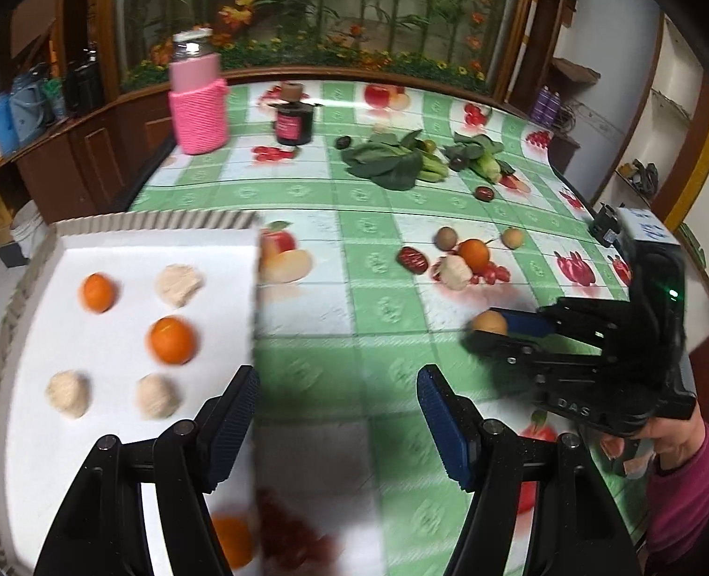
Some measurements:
(1) The pink knitted-sleeve bottle @ <198, 112> is how far from the camera (centimetres)? Reply in plain English.
Solution: The image puts the pink knitted-sleeve bottle @ <198, 112> at a depth of 28.4 centimeters.
(2) Depth to pixel <395, 187>, please. In centimetres, please. Reply in plain English.
Solution: The z-distance from the camera to pixel <395, 187> is 32.4 centimeters.
(3) Range to the dark jar @ <295, 124> (centimetres)? Reply in plain English.
Solution: Measured from the camera, the dark jar @ <295, 124> is 34.5 centimeters away.
(4) How far back from the lens is the dark red date-like fruit @ <413, 260> (centimetres)? Reply in plain English.
Solution: The camera depth at the dark red date-like fruit @ <413, 260> is 24.0 centimeters.
(5) what is distance of pixel <429, 472> to the camera
In centimetres, please. Reply in plain English.
Solution: The distance from the camera to pixel <429, 472> is 14.6 centimeters.
(6) depth from camera for pixel <128, 405>
In centimetres, please. Reply in plain English.
Solution: The estimated depth of pixel <128, 405> from the camera is 13.0 centimeters.
(7) Report the depth value at pixel <443, 109>. In centimetres, please. Reply in plain English.
Solution: The camera sees pixel <443, 109> at a depth of 47.6 centimeters.
